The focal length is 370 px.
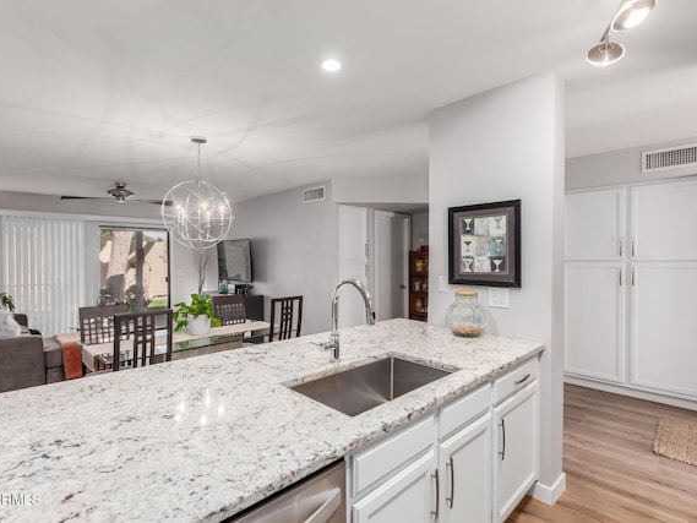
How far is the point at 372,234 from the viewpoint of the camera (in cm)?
574

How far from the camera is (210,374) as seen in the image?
5.15 ft

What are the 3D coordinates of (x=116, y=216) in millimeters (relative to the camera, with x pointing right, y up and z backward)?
(-4141, 811, -6664)

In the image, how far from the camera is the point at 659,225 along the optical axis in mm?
3562

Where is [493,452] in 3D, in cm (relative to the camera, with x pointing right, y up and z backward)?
(67, -88, -173)

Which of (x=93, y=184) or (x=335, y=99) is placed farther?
(x=93, y=184)

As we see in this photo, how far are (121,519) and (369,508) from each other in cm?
67

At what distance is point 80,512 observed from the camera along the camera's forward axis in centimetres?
71

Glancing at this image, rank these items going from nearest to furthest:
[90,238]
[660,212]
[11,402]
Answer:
[11,402], [660,212], [90,238]

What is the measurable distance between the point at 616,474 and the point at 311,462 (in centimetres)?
255

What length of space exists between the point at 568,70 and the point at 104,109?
3.05 metres

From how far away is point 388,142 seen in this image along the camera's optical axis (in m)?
3.54

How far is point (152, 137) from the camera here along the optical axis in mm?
3307

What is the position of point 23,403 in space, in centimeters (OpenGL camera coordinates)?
(-110, -48, -126)

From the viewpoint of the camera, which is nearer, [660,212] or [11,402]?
[11,402]

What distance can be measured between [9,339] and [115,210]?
4105 millimetres

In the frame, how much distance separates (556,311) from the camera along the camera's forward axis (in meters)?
2.17

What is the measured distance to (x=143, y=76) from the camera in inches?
87.1

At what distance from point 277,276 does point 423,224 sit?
2546mm

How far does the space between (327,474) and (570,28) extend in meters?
2.13

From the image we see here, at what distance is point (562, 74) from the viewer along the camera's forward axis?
219 centimetres

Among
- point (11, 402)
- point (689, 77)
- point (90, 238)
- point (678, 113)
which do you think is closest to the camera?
point (11, 402)

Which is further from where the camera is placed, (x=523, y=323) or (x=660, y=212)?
(x=660, y=212)
